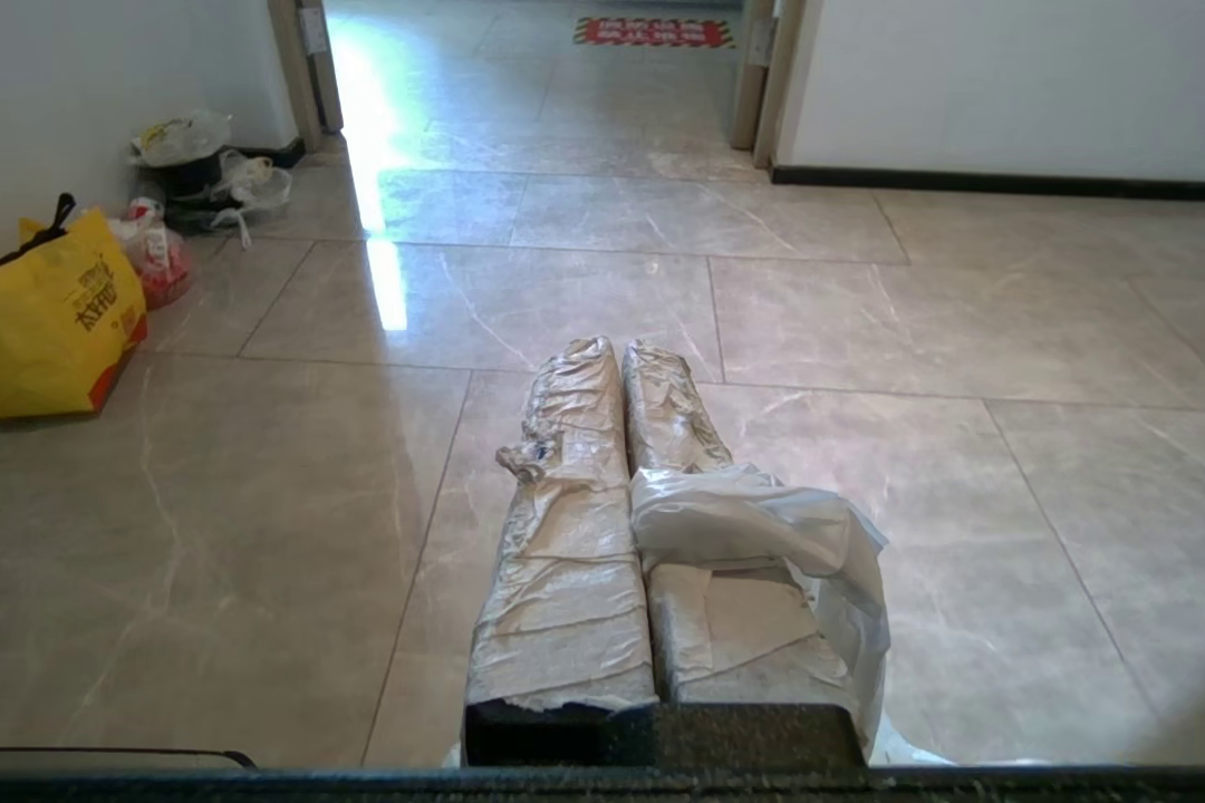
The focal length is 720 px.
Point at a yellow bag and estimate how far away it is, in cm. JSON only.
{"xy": [44, 313], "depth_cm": 103.5}
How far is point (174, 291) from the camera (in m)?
1.37
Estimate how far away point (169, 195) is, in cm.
151.6
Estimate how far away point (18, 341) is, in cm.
101.5
